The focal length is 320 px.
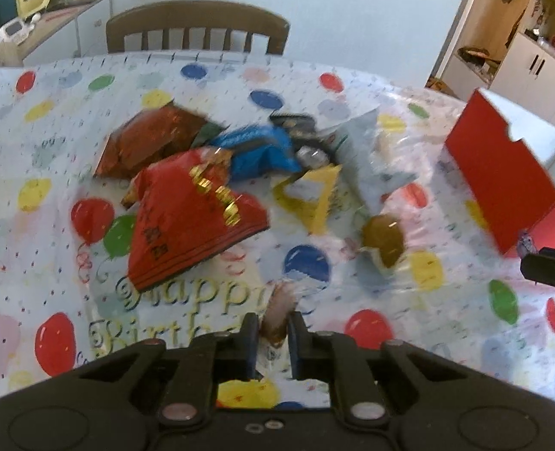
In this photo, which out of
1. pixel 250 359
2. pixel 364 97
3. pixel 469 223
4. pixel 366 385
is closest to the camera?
pixel 366 385

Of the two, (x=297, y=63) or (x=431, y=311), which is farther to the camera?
(x=297, y=63)

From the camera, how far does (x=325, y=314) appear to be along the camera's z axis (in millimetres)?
227

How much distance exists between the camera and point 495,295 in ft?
0.86

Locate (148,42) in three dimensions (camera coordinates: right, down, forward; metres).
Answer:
(-0.326, -0.472, 0.671)

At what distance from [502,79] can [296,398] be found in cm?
270.4

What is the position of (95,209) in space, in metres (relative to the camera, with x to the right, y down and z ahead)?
(-0.158, -0.016, 0.246)

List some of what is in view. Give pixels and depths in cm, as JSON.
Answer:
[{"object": "small brown snack", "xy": [279, 318], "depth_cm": 12.4}]

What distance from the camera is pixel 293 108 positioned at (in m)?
0.40

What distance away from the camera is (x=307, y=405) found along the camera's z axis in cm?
18.3

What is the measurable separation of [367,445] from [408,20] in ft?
4.41

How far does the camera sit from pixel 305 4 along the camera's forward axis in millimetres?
931

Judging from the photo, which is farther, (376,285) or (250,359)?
(376,285)

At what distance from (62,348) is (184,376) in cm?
16.5

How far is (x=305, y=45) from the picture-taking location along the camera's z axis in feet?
3.49

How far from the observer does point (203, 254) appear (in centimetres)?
21.4

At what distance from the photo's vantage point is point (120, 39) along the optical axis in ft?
2.01

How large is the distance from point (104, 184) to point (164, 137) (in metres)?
0.08
